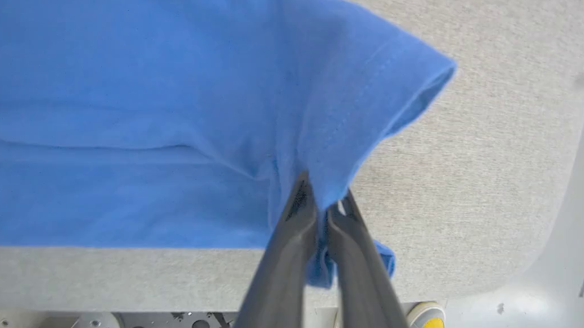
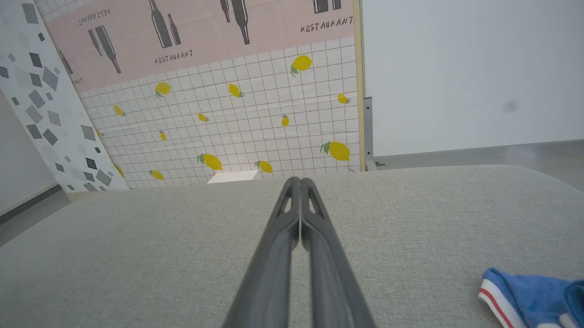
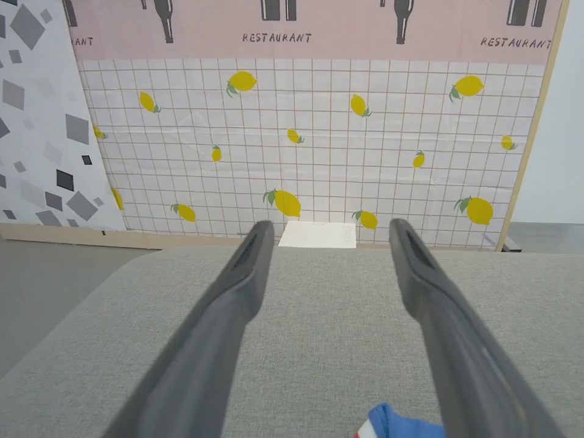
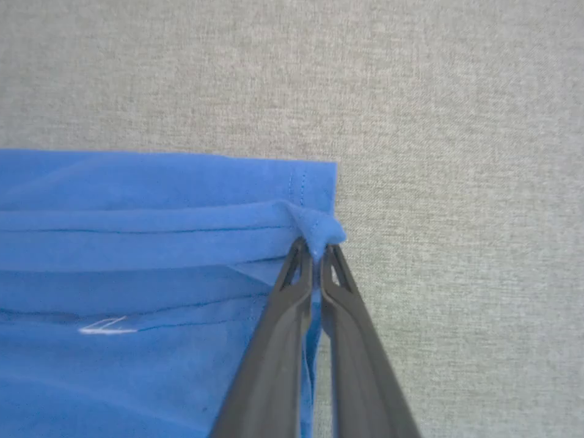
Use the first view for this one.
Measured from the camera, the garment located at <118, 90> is 5.4 inches away.
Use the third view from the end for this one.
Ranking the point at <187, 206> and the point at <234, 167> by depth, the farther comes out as the point at <234, 167>.
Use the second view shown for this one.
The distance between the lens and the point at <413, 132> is 40.0 inches.
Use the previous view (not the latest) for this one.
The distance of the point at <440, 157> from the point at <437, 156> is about 0.4 inches.
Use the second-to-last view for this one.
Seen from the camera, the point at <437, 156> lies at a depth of 31.4 inches.
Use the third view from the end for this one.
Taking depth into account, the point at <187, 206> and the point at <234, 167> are 25.4 inches apart.
